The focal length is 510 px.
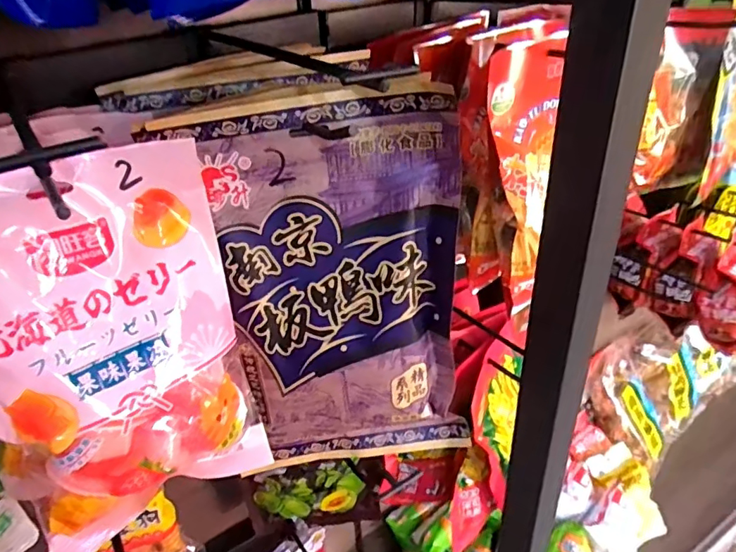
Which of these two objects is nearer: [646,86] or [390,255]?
[646,86]

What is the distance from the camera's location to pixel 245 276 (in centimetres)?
33.1

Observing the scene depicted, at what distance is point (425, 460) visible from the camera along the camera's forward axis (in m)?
0.575

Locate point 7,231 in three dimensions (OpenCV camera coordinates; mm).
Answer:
(-186, -23, 246)

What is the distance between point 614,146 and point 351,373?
212 millimetres

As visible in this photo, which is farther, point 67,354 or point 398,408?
point 398,408

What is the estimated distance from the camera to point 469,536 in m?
0.573

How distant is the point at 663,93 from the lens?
1.737ft

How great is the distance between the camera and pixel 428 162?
1.039ft

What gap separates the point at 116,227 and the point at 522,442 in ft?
1.050

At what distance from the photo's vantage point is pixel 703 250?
73.6 centimetres

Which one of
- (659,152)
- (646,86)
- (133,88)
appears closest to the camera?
(646,86)

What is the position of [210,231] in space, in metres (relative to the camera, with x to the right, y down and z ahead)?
(-0.101, -0.029, 0.316)

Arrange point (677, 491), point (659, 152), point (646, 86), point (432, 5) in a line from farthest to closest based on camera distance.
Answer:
point (677, 491), point (659, 152), point (432, 5), point (646, 86)

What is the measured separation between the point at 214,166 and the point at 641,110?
23.3 cm

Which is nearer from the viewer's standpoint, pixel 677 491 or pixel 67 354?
pixel 67 354

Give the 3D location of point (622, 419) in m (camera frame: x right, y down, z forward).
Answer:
(0.493, 0.281, 1.040)

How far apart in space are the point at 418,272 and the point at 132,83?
241 mm

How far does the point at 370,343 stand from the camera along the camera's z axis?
35.2cm

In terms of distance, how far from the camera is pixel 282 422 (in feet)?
1.251

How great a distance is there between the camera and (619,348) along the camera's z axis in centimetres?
110.0

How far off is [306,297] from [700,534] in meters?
1.029

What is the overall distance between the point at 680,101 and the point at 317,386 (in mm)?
463
